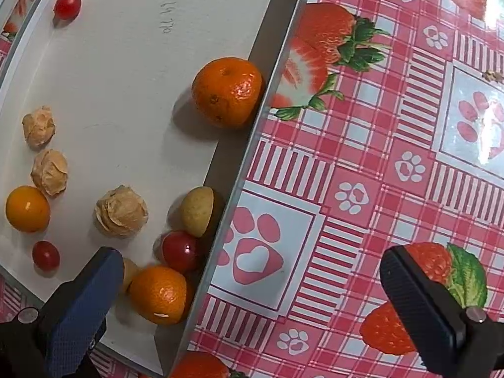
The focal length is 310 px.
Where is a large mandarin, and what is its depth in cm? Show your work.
Location: (227, 91)
Edge pixels: (212, 123), (240, 58)
Span in the image = √((240 - 212)² + (123 - 58)²) = 71 px
True span ≈ 3.7 cm
Distance from the camera = focal length · true span / span in the image = 310 · 3.7 / 71 = 16.2 cm
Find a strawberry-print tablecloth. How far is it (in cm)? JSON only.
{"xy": [457, 101], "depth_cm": 16.6}
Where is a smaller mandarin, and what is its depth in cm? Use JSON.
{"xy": [158, 295], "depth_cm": 14.5}
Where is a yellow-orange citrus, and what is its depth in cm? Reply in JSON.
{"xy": [27, 208], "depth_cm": 16.8}
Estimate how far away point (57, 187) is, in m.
0.179
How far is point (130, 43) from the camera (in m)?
0.197
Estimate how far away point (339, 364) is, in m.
0.159
